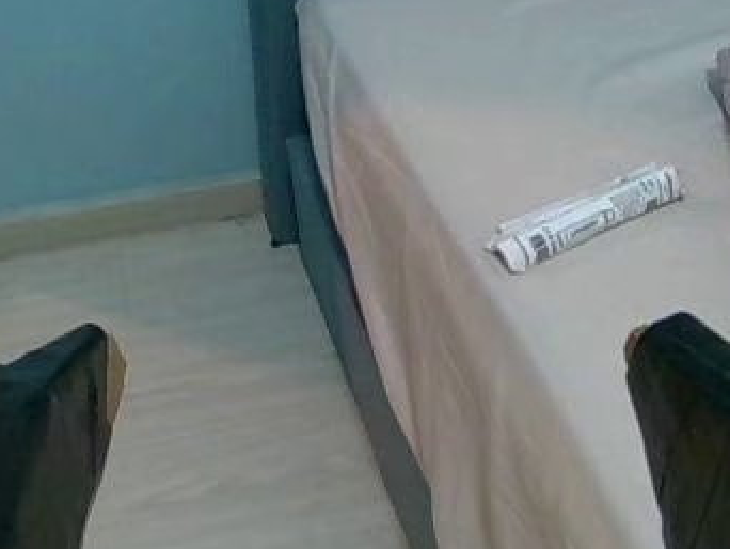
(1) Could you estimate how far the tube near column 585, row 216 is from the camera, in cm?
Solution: 58.9 cm
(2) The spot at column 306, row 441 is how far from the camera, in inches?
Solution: 38.6 in
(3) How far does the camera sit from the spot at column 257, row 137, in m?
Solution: 1.175 m
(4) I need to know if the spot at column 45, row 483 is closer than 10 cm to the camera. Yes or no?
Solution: Yes
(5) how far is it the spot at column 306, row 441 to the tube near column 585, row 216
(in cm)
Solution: 49.9 cm
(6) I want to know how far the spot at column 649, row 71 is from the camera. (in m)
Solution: 0.738 m
